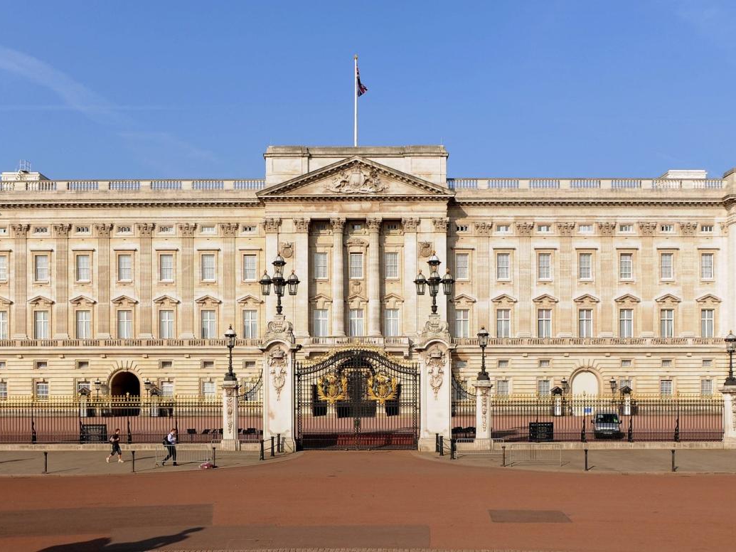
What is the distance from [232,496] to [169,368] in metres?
39.2

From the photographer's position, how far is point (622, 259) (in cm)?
6315

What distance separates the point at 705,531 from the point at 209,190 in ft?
163

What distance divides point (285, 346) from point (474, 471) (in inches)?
406

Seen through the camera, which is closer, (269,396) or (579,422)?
(269,396)

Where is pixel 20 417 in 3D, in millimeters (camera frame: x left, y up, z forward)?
(19555, -7954, 45701)

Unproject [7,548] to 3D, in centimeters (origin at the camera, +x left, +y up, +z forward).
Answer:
(806, -610, 1814)

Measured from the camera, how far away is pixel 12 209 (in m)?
62.5

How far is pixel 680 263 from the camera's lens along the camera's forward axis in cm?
6280

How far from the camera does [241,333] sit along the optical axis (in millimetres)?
61949

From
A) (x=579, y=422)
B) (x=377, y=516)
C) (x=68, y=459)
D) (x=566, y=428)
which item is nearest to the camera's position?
(x=377, y=516)

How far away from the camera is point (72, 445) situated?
3575 cm

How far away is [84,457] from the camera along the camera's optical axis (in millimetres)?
33796

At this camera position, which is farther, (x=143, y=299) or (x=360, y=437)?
(x=143, y=299)

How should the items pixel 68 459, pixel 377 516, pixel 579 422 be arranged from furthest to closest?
pixel 579 422 > pixel 68 459 > pixel 377 516

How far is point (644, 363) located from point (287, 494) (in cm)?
4415

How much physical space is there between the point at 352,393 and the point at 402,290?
2554 centimetres

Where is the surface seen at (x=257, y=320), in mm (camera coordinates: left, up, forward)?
(8503, -3405, 62369)

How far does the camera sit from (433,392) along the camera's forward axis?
114 ft

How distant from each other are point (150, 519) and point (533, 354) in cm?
4434

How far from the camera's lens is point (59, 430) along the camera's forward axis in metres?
45.7

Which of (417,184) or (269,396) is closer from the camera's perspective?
(269,396)

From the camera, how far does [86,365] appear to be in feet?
202
